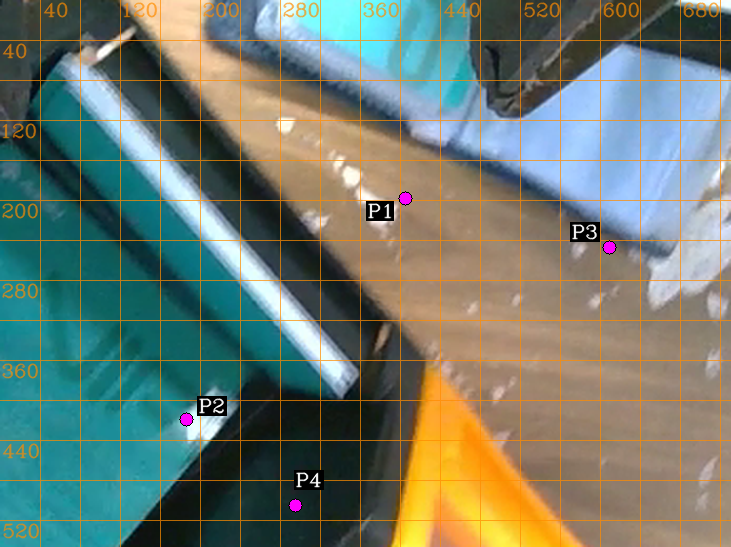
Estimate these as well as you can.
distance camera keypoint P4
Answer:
17.2 centimeters
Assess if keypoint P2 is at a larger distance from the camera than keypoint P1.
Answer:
No
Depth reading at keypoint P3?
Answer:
26.8 centimeters
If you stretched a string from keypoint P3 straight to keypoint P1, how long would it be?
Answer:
7.1 centimeters
